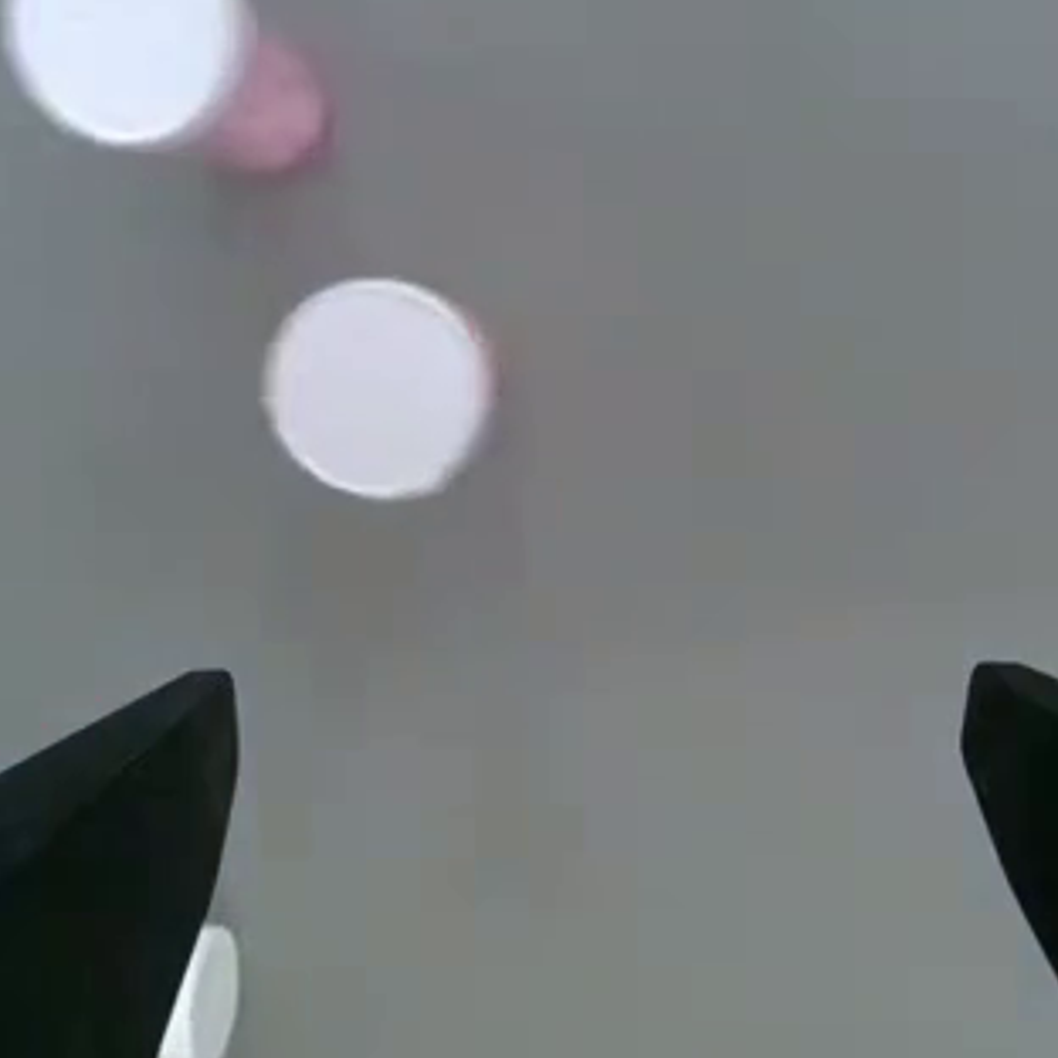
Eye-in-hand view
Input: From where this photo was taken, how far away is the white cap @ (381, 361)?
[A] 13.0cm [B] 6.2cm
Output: A
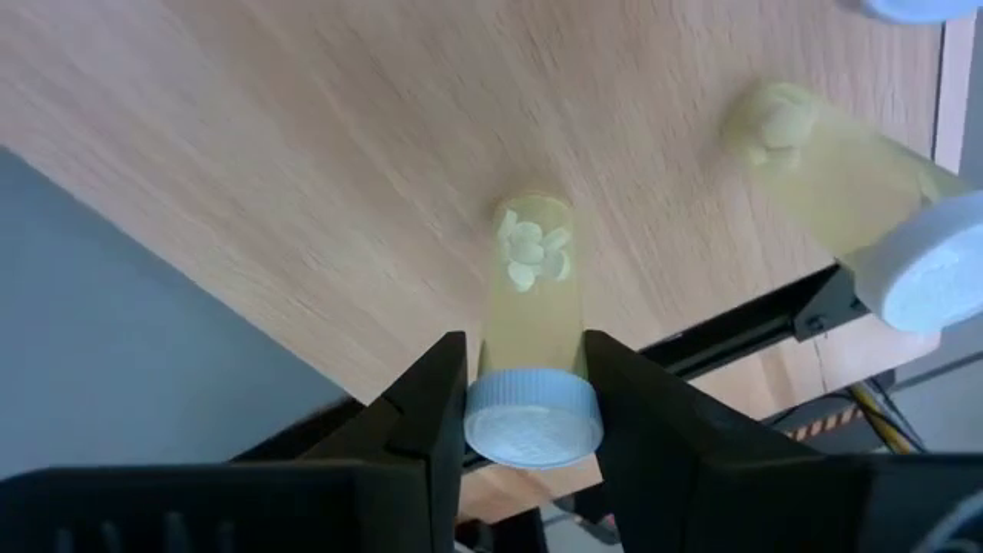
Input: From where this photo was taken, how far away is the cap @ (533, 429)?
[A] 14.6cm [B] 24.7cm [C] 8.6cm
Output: C
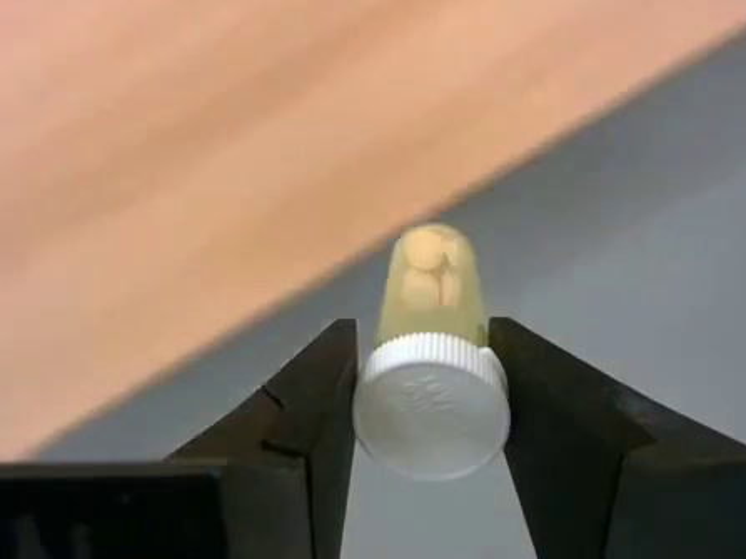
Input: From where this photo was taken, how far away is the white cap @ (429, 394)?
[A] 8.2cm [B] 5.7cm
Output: A
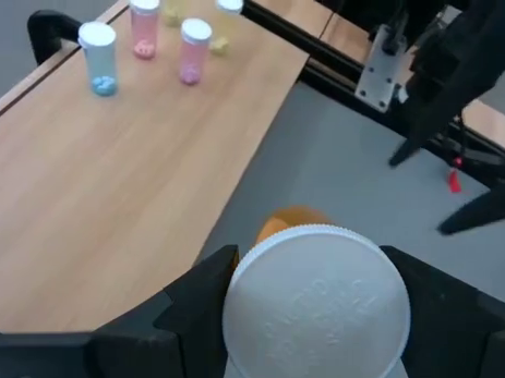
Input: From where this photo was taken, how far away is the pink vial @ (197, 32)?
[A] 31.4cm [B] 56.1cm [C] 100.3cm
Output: A
